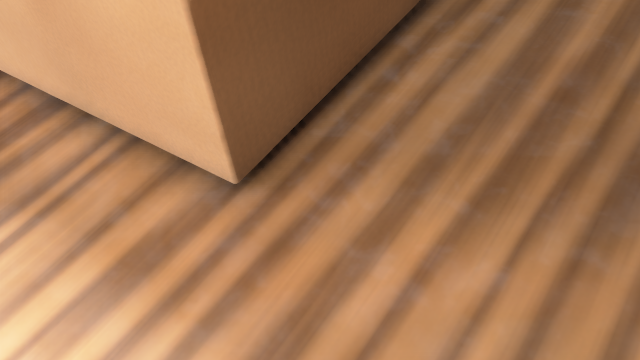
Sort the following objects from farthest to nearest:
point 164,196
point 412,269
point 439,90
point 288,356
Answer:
1. point 439,90
2. point 164,196
3. point 412,269
4. point 288,356

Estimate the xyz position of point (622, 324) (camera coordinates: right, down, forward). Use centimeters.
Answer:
(23.5, 11.2, 45.7)

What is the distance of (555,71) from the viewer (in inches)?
26.45

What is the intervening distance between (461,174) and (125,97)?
1.117 ft

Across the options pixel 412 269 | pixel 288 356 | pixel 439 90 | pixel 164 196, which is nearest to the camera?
pixel 288 356

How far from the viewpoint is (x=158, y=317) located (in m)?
0.498

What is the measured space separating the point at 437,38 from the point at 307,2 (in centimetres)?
24.1

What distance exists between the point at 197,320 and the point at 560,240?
1.050ft

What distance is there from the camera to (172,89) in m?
0.518

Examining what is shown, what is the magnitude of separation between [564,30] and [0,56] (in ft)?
2.254

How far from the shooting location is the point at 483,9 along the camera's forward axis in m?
0.771

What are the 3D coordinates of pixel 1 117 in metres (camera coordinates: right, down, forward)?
(-0.382, -0.075, 0.705)

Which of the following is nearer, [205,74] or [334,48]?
[205,74]

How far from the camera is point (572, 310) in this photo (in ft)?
1.536

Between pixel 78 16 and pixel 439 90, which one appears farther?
pixel 439 90

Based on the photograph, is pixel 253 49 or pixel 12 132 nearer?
pixel 253 49

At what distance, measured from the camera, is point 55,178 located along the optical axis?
2.049 feet

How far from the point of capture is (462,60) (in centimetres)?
70.1

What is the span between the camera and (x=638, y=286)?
18.80 inches

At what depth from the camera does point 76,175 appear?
625 millimetres

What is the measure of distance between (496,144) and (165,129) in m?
0.333

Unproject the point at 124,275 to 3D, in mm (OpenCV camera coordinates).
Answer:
(-176, 86, 530)

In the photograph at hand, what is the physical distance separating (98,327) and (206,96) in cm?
21.5
